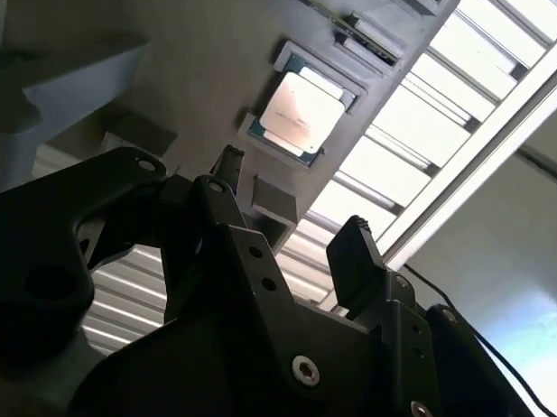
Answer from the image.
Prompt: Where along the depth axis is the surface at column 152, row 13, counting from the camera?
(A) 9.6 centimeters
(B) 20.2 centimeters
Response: B

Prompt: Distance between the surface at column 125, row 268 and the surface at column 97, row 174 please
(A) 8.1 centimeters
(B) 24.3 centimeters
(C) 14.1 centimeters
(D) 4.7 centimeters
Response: B

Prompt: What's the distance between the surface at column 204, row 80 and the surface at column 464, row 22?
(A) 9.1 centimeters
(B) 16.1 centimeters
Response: B

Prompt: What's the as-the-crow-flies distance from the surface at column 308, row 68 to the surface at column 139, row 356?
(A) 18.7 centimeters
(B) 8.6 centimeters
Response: A

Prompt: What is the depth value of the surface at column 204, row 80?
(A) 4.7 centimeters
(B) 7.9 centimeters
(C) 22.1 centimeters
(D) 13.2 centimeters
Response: C

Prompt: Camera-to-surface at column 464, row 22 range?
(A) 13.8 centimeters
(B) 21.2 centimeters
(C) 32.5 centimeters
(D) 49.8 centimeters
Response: B

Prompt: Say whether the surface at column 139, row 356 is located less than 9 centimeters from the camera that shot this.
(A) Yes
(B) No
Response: A

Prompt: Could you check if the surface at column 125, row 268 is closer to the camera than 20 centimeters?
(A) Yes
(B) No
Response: B

